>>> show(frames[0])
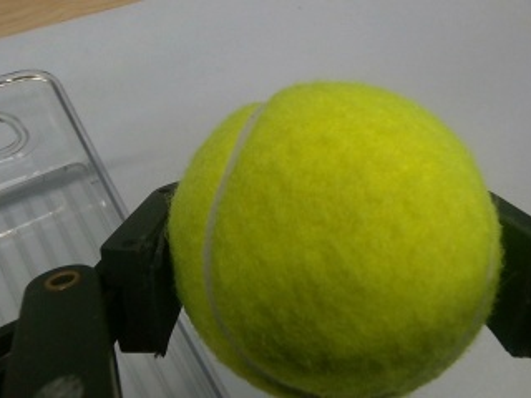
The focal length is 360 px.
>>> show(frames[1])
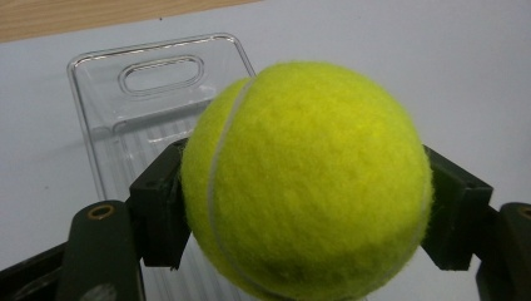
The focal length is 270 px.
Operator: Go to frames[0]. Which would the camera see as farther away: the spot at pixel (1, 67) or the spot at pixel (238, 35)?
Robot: The spot at pixel (238, 35)
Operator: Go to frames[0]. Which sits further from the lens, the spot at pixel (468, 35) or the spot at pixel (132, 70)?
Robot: The spot at pixel (468, 35)
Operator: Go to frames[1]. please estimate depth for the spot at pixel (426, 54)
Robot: Approx. 0.336 meters
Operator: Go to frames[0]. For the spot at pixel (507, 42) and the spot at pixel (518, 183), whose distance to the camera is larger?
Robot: The spot at pixel (507, 42)
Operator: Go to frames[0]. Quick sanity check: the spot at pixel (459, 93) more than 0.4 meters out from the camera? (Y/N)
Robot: N
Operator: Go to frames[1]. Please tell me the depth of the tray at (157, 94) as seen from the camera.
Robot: Approx. 0.238 meters
